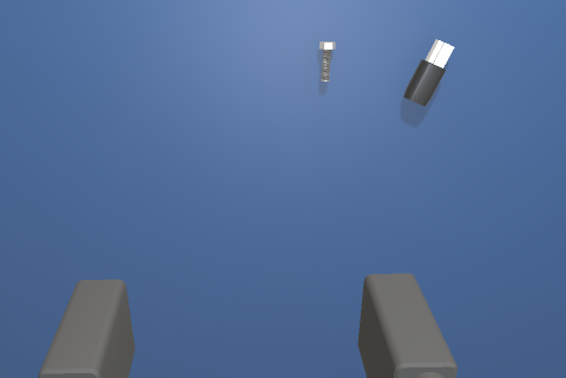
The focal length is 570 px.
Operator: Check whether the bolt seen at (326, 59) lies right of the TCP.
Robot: Yes
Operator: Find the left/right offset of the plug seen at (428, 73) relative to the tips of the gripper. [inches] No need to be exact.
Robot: 5 inches to the right
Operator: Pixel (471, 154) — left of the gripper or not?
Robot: No
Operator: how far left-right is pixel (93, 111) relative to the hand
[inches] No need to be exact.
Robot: 4 inches to the left
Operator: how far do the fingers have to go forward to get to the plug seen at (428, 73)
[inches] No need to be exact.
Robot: About 11 inches
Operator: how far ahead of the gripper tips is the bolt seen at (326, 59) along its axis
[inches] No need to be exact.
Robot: About 12 inches
